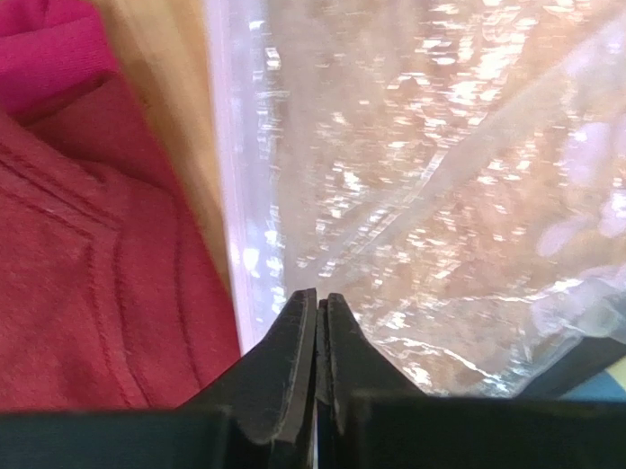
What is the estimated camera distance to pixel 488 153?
0.216 meters

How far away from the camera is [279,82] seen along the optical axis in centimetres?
18.9

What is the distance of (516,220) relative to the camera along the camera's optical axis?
227 mm

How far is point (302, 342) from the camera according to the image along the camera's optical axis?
10.7 cm

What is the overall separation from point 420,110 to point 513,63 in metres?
0.037

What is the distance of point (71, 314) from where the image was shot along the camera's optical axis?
0.560 ft

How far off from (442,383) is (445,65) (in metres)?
0.132

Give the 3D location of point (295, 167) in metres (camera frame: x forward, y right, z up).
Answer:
(0.202, -0.006, 0.023)

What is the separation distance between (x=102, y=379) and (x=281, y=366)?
11.7 cm

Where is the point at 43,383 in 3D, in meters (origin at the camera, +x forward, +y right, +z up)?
(0.179, -0.083, -0.046)

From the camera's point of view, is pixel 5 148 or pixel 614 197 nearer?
pixel 5 148

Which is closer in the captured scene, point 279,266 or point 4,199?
point 4,199

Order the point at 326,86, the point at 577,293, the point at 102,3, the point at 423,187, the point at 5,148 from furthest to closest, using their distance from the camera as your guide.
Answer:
1. the point at 577,293
2. the point at 423,187
3. the point at 326,86
4. the point at 102,3
5. the point at 5,148

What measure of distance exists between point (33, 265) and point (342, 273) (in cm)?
10.7

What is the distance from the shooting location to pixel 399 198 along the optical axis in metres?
0.214

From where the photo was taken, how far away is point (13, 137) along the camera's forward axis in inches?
5.09

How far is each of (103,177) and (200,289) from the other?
0.061 m

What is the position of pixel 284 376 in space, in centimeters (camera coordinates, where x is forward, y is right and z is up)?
(9.0, -0.4, -2.2)

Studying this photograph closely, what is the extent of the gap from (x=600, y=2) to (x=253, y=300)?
0.533 feet

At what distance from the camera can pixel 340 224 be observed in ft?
0.698

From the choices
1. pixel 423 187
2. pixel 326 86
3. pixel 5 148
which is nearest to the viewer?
pixel 5 148

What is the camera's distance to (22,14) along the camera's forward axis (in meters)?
0.153

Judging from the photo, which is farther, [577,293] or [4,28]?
[577,293]
